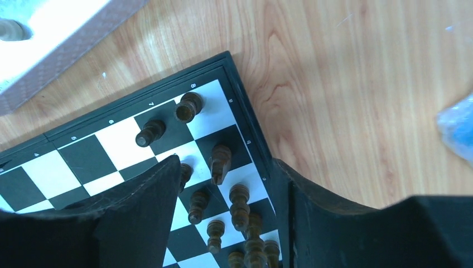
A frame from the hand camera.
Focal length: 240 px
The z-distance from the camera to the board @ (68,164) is 19.6 centimetres.
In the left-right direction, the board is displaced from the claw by 13.1 centimetres to the left.
